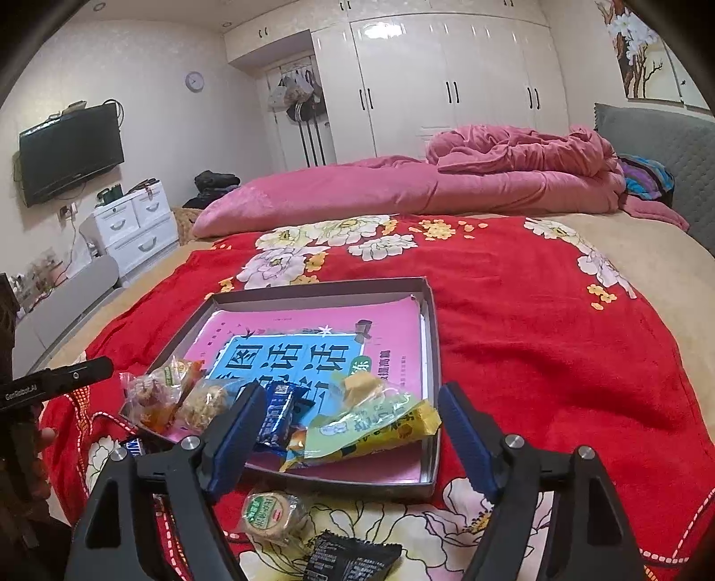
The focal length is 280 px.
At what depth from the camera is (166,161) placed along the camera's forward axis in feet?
5.06

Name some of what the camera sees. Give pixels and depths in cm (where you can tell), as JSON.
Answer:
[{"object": "pink quilt", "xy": [447, 188], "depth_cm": 57.2}, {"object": "round green-labelled cake", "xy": [273, 514], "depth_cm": 13.0}, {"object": "green-and-yellow packet", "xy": [371, 425]}, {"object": "black sachet", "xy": [353, 557]}]

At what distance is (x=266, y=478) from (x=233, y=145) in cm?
306.2

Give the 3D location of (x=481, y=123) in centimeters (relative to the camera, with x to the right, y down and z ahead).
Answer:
(114.8, -171.2, 185.0)

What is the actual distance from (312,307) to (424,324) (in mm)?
142

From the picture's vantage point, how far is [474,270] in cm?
32.4

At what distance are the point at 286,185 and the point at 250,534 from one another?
779 mm

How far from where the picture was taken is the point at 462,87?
1.68 metres

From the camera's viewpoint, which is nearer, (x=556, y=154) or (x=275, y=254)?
(x=275, y=254)

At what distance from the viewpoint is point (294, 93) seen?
2392 millimetres

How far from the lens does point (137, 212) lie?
1.14 meters

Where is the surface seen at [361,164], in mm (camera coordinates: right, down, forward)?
(24, -499, 830)

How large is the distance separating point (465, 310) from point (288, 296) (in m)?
0.22

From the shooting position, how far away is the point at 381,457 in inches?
6.59

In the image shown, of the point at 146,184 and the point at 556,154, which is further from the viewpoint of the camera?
the point at 146,184

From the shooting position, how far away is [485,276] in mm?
310

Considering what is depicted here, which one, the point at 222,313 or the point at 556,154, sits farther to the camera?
the point at 556,154

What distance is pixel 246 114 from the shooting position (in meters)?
2.36
